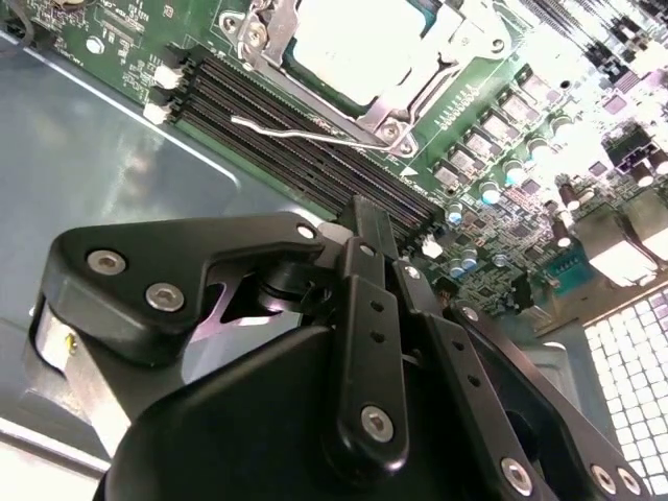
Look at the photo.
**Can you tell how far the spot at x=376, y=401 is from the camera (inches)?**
3 inches

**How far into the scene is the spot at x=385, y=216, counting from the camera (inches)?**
6 inches

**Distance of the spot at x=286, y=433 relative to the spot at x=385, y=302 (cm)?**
4 centimetres

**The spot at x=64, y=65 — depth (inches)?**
8 inches

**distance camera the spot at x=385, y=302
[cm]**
9 centimetres

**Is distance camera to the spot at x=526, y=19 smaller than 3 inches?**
no

